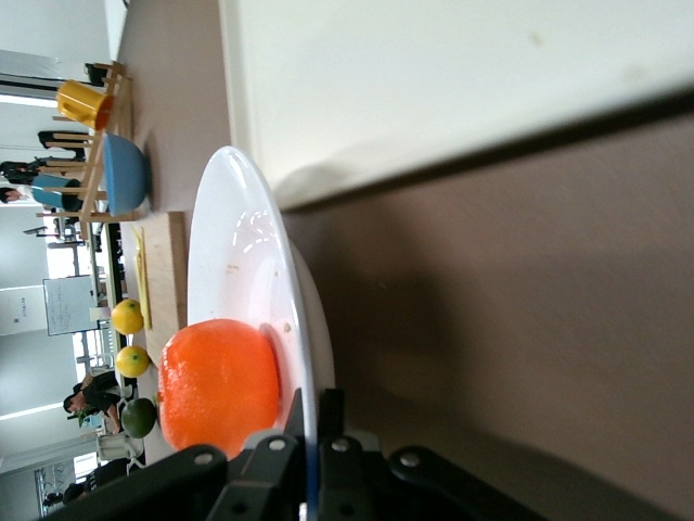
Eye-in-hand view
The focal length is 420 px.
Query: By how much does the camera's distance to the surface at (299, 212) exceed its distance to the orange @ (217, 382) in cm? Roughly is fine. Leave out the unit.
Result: 5
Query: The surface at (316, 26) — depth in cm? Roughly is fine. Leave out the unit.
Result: 21
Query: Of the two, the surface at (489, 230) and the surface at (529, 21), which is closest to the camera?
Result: surface at (529, 21)
